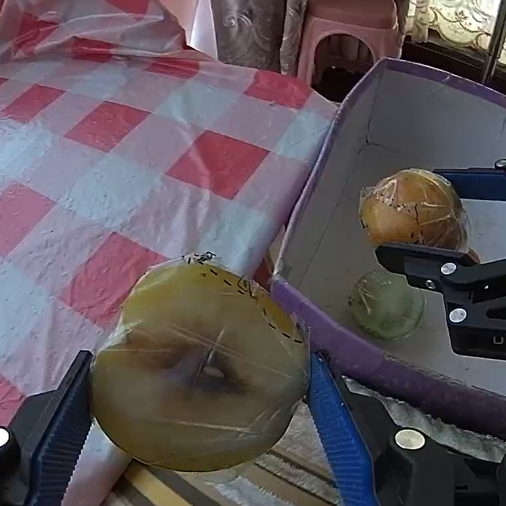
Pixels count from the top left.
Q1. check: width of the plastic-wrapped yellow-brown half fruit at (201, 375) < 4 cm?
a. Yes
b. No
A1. b. No

